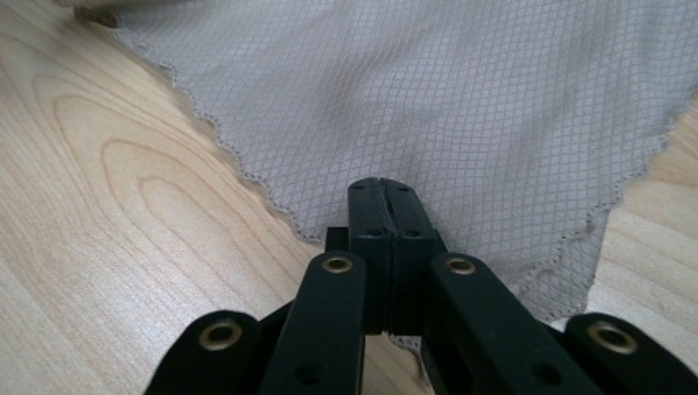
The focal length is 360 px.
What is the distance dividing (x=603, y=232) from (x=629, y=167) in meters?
0.022

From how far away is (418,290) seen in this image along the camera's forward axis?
78 mm

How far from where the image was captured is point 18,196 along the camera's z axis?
12.1 cm

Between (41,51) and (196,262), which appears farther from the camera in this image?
(41,51)

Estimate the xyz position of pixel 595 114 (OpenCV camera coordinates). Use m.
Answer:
(0.077, -0.026, 0.110)

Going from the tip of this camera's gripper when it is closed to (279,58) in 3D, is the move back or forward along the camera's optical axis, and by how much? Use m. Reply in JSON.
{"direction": "forward", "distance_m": 0.028}

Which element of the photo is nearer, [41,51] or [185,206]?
[185,206]

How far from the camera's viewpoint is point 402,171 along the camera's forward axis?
0.104 metres

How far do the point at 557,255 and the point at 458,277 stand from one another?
4.1 cm

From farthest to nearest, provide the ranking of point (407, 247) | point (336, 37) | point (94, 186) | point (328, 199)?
point (336, 37)
point (94, 186)
point (328, 199)
point (407, 247)

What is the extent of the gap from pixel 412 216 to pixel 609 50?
108mm

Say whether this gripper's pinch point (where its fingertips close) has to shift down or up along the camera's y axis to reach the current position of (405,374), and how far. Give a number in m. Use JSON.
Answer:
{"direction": "down", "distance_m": 0.044}

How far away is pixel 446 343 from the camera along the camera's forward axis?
2.72 inches

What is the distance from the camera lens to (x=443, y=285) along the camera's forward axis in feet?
0.218

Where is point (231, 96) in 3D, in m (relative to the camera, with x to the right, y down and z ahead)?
(-0.044, -0.038, 0.135)

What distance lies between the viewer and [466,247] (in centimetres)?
9.4

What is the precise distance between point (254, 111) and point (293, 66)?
0.080ft

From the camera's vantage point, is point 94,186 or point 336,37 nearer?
point 94,186

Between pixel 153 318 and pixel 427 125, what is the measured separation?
10.1 cm

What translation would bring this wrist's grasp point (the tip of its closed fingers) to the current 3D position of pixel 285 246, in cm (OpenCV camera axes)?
(-2.9, 0.9, 0.2)

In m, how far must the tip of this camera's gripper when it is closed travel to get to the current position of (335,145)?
0.028

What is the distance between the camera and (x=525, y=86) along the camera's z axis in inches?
4.65

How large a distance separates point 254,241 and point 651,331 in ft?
0.402

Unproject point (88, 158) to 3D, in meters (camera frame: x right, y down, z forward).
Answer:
(-0.092, -0.014, 0.126)

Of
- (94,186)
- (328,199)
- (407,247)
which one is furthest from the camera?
(94,186)

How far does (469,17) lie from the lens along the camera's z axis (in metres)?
0.144

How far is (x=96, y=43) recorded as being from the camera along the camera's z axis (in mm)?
145
